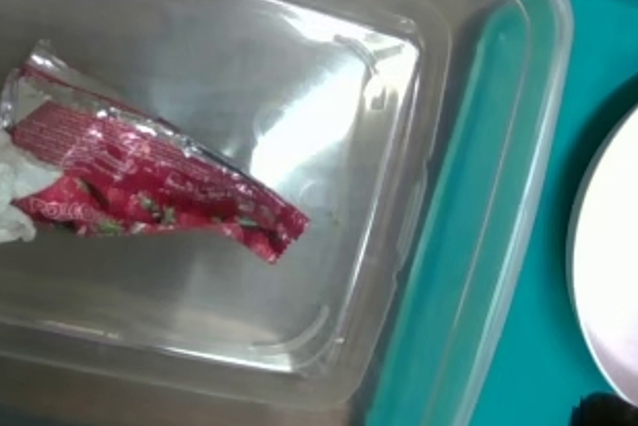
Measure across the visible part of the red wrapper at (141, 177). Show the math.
Actual size ≈ 4.9 cm
Edges: (106, 233), (173, 128)
Size in the image = √((173 - 106)² + (233 - 128)²) = 125 px
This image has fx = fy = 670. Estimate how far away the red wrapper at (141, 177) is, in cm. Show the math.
Depth = focal length × actual size / size in the image = 670 × 4.9 / 125 = 26.3 cm
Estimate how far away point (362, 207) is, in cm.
30.5
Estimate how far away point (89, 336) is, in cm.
29.9
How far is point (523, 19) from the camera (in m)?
0.208
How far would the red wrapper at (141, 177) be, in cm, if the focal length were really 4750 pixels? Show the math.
Depth = focal length × actual size / size in the image = 4750 × 4.9 / 125 = 186.2 cm
